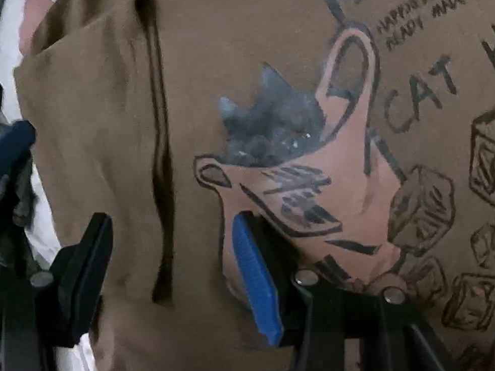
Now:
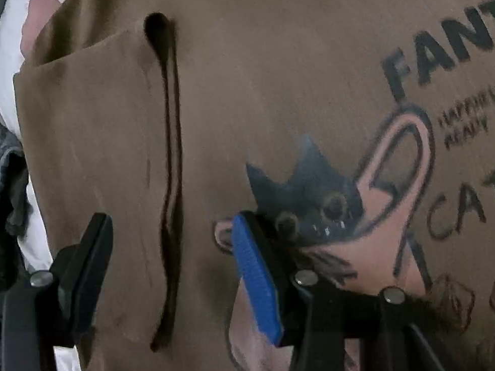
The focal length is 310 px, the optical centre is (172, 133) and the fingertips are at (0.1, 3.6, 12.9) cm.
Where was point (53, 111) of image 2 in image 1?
[51, 95]
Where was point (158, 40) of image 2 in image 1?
[141, 13]
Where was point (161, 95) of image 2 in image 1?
[146, 60]
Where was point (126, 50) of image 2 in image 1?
[113, 29]
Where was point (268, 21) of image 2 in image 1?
out of view
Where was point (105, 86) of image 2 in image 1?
[97, 63]
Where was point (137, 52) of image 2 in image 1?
[123, 30]
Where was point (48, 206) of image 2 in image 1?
[52, 186]
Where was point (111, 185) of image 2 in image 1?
[107, 151]
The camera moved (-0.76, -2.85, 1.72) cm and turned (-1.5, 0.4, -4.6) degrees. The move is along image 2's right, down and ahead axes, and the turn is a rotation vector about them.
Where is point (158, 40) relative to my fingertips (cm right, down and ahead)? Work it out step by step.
In image 1: (141, 13)
Lens distortion: too large to triangulate
Depth ≈ 16.3 cm
Right of the camera = (x − centre x) × depth / focal length = (158 − 172) × 16.3 / 310 = -0.7 cm
Down from the camera = (y − centre y) × depth / focal length = (40 − 133) × 16.3 / 310 = -4.9 cm
From the fingertips = (right, down, depth) − fingertips = (-0.7, -4.9, 16.3) − (0.1, 3.6, 12.9) = (-0.8, -8.5, 3.4) cm
Would closing now pinch that exact spot? no
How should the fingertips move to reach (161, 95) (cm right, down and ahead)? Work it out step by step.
In image 1: (146, 60)
Lens distortion: small
Corrected for the turn = (146, 60) rotated by (1.5, -0.4, 4.6) degrees = (150, 49)
Disparity in y = 49 − 95 = -46 px
Pixels from centre = 49 − 133 = -84 px
Depth = (focal length × move down − pixels from centre × move ahead) / disparity = (310 × (-2.85) − (-84) × 1.72) / (-46) = (-883.5 − (-144.48)) / (-46) = -739.02 / (-46) = 16.1 cm
Right of the camera = (x − centre x) × depth / focal length = (161 − 172) × 16.1 / 310 = -0.6 cm
Down from the camera = (y − centre y) × depth / focal length = (95 − 133) × 16.1 / 310 = -2.0 cm
From the fingertips = (right, down, depth) − fingertips = (-0.6, -2.0, 16.1) − (0.1, 3.6, 12.9) = (-0.7, -5.6, 3.2) cm
Would closing now pinch that exact spot? no
